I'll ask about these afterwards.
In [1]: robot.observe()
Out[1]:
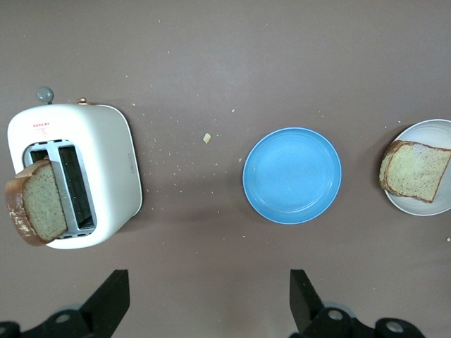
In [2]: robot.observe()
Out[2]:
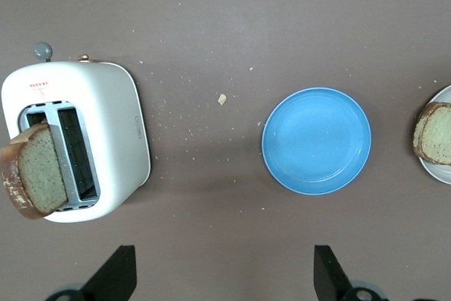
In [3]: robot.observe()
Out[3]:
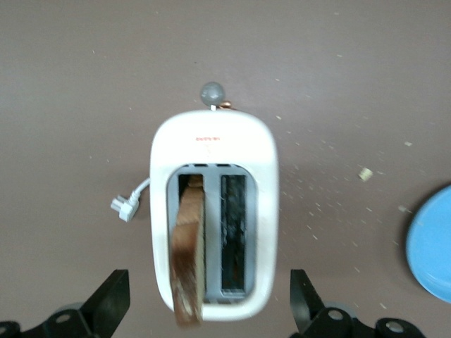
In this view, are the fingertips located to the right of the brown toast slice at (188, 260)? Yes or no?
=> Yes.
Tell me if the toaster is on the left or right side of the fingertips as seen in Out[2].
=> Left.
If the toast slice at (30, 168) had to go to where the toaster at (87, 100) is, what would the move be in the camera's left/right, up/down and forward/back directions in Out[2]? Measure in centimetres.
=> 4.8 cm right, 8.6 cm up, 4.0 cm forward.
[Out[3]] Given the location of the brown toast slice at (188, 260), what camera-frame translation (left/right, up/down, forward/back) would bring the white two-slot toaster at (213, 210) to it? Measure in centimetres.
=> 1.5 cm left, 2.7 cm down, 7.4 cm back.
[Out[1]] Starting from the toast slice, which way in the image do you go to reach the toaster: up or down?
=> Up.
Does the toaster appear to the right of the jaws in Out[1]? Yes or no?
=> No.
